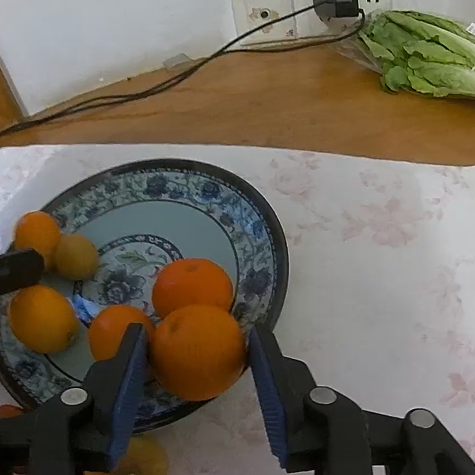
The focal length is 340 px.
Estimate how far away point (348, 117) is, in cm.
27.5
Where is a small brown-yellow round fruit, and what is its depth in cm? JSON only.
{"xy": [76, 259], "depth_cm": 18.0}
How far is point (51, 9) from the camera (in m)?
0.337
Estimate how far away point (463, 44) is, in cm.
24.2
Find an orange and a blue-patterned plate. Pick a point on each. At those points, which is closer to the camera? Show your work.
Orange: at (198, 351), depth ≈ 10.5 cm
Blue-patterned plate: at (146, 214), depth ≈ 21.6 cm
Compare the depths: 10.5 < 21.6
Closer: orange
